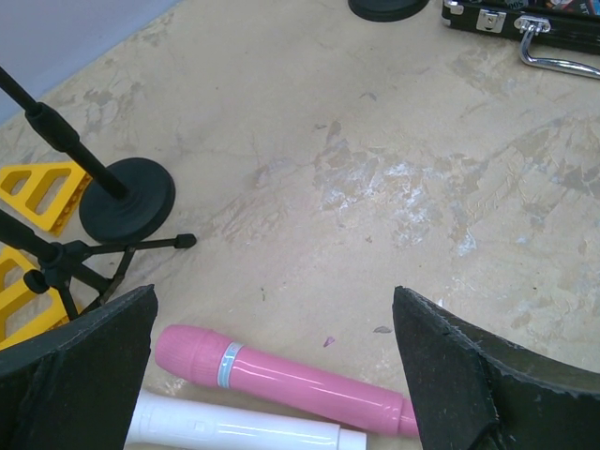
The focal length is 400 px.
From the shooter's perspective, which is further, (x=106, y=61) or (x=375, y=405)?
(x=106, y=61)

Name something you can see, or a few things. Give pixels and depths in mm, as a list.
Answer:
- table (417, 187): 405 mm
- white microphone (230, 429): 298 mm
- tripod stand (61, 258): 317 mm
- round-base stand (130, 199): 437 mm
- pink microphone (286, 380): 308 mm

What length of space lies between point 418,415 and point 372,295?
0.244 meters

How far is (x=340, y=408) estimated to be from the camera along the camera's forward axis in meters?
0.297

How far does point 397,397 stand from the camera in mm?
296

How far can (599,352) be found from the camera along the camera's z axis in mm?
312

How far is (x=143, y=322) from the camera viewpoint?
134 mm

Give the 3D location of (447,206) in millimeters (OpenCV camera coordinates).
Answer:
(142, -18, 390)

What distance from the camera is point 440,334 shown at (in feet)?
0.330

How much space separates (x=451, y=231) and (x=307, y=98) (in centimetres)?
23.2

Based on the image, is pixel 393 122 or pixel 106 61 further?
pixel 106 61

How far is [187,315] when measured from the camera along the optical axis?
38.1cm

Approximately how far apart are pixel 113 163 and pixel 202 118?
11.9 cm

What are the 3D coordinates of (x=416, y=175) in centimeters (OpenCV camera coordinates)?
(11.9, -5.0, 41.2)

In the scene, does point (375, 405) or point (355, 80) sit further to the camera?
point (355, 80)

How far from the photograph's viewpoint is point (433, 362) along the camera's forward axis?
0.106 metres

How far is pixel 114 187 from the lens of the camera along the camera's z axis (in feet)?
1.388

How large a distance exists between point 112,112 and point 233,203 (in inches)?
9.52
